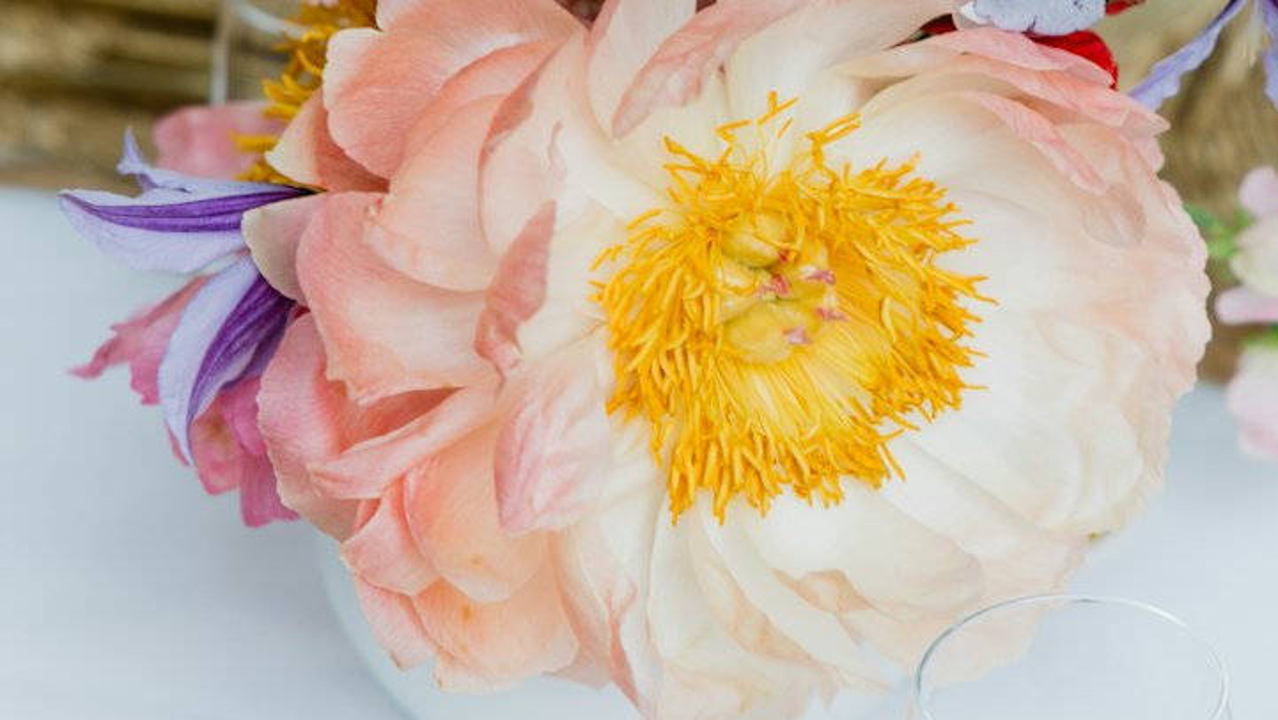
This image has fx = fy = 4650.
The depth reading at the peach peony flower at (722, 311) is 80.9 cm.
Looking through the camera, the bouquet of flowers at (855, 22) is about 81.4 cm away.
